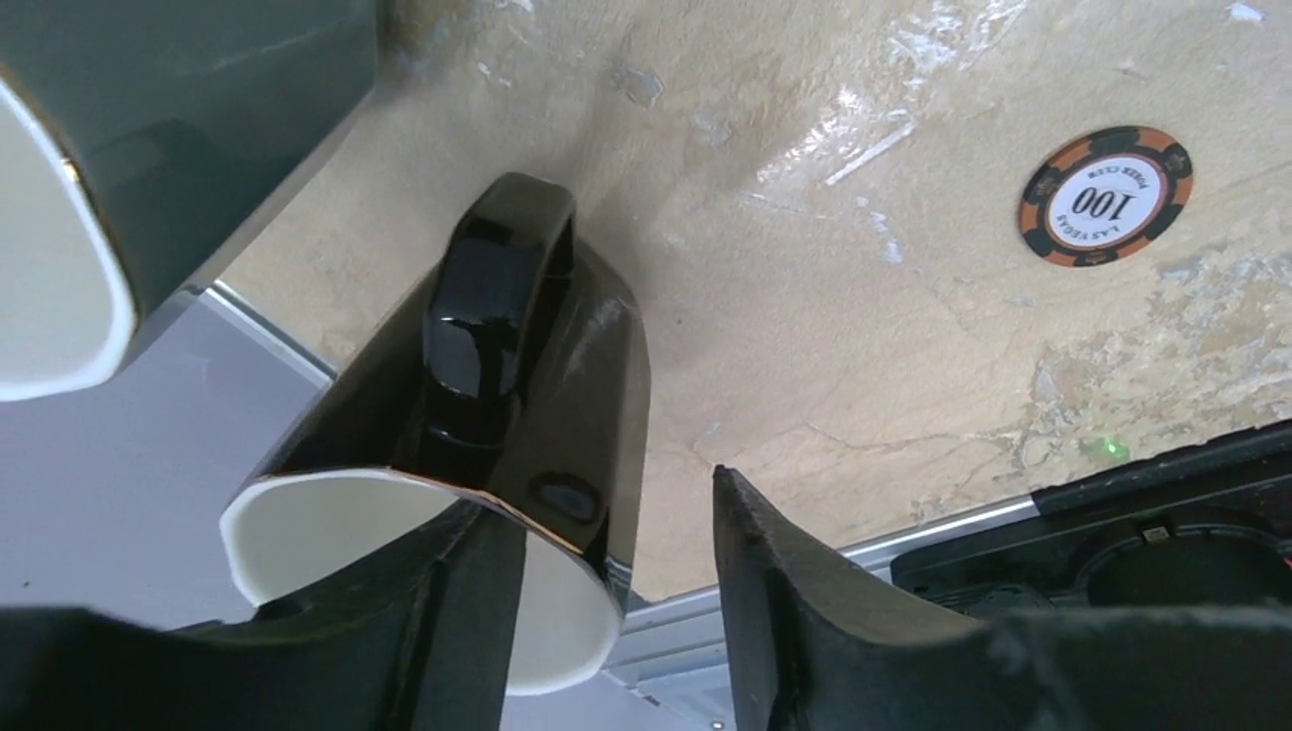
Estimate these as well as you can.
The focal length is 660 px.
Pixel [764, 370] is 0.0 cm above the table.
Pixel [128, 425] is 3.1 cm above the table.
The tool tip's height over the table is 8.3 cm.
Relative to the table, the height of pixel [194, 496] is 4.2 cm.
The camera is 17.4 cm above the table.
